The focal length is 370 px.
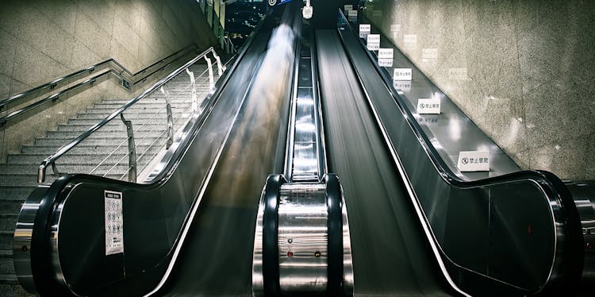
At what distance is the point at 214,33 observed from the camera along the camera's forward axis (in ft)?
62.0

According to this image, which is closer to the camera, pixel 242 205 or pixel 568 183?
pixel 568 183

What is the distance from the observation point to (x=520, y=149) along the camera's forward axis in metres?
3.95

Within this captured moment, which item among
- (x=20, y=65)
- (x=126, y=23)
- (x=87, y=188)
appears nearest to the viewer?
(x=87, y=188)

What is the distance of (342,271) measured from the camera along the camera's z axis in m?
2.08

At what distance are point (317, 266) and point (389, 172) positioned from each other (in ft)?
8.67

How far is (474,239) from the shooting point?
2844mm

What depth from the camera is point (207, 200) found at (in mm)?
4289

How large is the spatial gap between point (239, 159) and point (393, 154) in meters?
2.11

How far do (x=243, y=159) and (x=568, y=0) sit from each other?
400cm

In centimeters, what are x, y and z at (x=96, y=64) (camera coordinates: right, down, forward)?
(-417, -173, 775)

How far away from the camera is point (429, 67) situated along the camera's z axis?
742 cm

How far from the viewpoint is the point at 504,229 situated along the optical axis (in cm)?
246

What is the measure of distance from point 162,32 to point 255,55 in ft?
10.4

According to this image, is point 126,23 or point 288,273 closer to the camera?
point 288,273

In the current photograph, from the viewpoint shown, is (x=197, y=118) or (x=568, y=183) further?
(x=197, y=118)

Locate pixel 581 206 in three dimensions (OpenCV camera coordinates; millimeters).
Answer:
(1752, 355, 2309)

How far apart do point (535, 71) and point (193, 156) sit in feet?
12.6

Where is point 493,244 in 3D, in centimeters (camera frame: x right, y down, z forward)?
(135, 66, 257)

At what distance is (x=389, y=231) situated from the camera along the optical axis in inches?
142

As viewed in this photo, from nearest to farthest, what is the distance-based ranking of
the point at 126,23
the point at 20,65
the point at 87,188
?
the point at 87,188 < the point at 20,65 < the point at 126,23

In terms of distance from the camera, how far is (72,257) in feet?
6.81

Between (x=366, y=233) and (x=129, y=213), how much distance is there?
208cm
